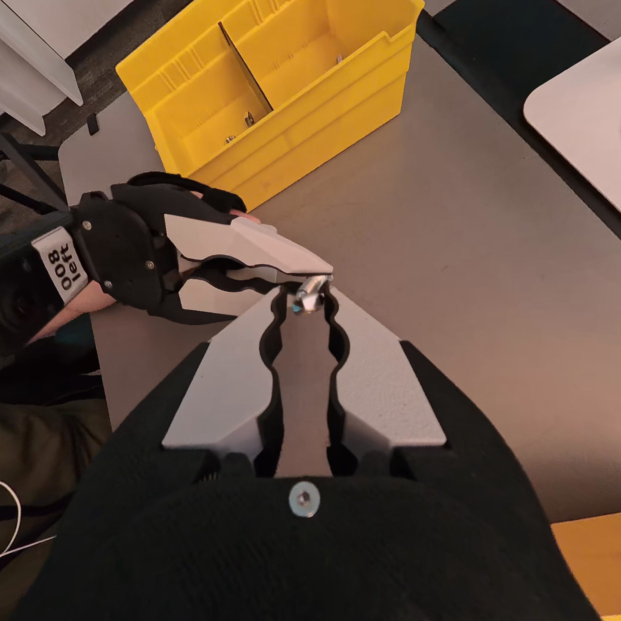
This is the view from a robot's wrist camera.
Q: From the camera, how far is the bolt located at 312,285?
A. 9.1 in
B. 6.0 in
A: B. 6.0 in
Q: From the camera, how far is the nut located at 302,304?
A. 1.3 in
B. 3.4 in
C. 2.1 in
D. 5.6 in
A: D. 5.6 in
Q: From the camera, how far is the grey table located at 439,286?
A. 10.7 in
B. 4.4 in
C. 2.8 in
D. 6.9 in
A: A. 10.7 in
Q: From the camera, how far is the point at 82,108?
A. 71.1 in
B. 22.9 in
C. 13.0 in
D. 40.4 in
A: A. 71.1 in
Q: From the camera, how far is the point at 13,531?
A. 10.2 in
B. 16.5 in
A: A. 10.2 in
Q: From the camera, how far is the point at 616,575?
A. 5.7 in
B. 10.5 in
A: A. 5.7 in
